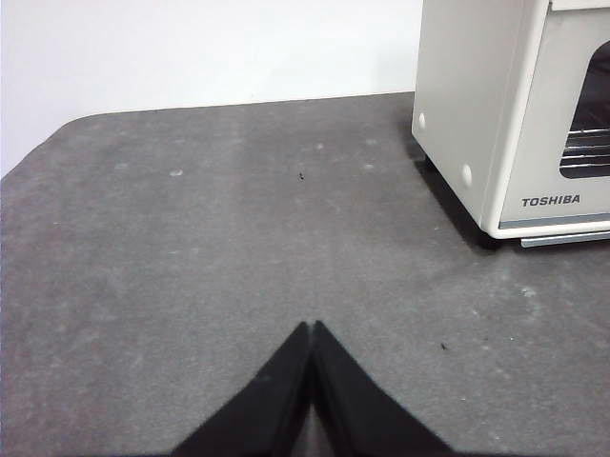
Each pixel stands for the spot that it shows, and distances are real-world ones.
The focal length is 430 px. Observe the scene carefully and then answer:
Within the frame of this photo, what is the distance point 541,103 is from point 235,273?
239 mm

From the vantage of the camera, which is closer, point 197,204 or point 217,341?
point 217,341

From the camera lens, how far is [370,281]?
32.3 centimetres

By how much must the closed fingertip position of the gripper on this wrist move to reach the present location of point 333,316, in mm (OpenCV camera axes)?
(13, 30, 171)

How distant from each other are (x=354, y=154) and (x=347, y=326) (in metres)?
0.281

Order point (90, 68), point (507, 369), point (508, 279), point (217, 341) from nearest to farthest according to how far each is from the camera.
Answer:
point (507, 369) → point (217, 341) → point (508, 279) → point (90, 68)

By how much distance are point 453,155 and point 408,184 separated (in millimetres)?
88

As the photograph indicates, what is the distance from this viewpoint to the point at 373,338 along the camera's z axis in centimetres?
27.7

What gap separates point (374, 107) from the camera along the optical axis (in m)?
0.665

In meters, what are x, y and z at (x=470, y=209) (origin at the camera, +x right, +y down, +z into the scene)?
(0.123, -0.015, 0.337)

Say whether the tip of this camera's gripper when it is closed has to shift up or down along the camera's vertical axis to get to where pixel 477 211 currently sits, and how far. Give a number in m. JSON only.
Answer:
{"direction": "up", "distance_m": 0.043}

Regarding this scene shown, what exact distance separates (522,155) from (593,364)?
5.23 inches

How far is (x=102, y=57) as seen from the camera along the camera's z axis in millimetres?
651

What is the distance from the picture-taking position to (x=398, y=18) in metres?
0.663

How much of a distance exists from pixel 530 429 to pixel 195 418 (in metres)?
0.174

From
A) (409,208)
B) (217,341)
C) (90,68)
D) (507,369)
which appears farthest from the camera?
(90,68)

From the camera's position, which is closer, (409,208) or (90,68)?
(409,208)

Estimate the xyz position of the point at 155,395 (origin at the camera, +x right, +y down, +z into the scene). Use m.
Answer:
(-0.089, 0.095, 0.249)

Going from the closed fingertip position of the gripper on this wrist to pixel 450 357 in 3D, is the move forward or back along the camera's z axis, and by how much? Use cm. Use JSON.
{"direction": "forward", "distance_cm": 13.8}

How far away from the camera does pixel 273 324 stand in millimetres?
291

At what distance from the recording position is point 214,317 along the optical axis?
29.9 cm

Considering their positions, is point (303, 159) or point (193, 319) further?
point (303, 159)

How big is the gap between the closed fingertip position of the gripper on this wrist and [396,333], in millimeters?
169

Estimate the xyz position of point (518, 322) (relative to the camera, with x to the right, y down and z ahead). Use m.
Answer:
(0.135, 0.061, 0.283)

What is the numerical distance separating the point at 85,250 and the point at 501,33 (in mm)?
356

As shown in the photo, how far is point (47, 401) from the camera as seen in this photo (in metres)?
0.248

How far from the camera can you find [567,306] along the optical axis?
0.961 feet
